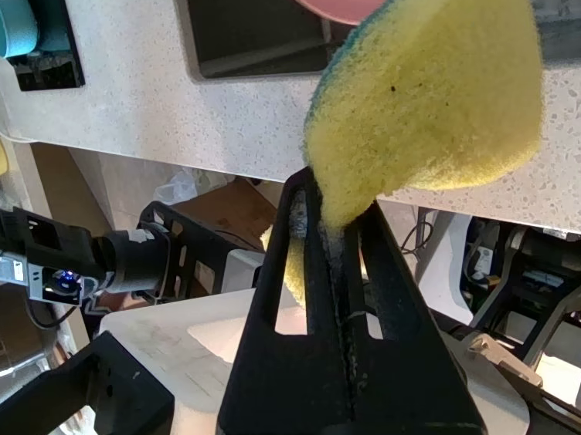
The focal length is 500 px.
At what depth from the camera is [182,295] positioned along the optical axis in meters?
0.696

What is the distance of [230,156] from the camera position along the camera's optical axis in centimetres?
53.5

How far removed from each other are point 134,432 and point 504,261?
0.967 m

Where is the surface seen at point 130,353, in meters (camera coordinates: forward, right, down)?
(0.333, -0.108, 0.091)

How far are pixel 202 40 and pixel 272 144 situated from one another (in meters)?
0.165

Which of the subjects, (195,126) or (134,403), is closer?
(134,403)

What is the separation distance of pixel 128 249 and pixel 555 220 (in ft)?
1.693

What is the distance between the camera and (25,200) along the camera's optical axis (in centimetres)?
125.5

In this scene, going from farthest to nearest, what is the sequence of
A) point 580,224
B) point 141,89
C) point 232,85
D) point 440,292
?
point 440,292 > point 141,89 > point 232,85 > point 580,224

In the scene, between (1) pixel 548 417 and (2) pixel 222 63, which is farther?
(2) pixel 222 63

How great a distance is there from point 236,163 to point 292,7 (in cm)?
23.6

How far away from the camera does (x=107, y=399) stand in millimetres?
323

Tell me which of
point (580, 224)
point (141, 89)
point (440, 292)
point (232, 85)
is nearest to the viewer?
point (580, 224)

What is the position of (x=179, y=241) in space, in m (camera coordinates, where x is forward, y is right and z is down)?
(0.695, -0.156, 0.032)

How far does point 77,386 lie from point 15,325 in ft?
3.843

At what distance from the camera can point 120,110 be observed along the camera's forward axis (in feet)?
2.264

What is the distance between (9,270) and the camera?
0.534m

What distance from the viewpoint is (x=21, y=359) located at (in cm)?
134.7

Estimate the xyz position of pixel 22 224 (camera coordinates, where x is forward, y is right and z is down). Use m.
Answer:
(0.551, -0.302, 0.008)

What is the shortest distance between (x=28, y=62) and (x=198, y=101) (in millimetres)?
541

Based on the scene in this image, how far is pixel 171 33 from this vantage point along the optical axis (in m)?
0.546

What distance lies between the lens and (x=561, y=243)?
99.6 centimetres

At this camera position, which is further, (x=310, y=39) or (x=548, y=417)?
(x=310, y=39)
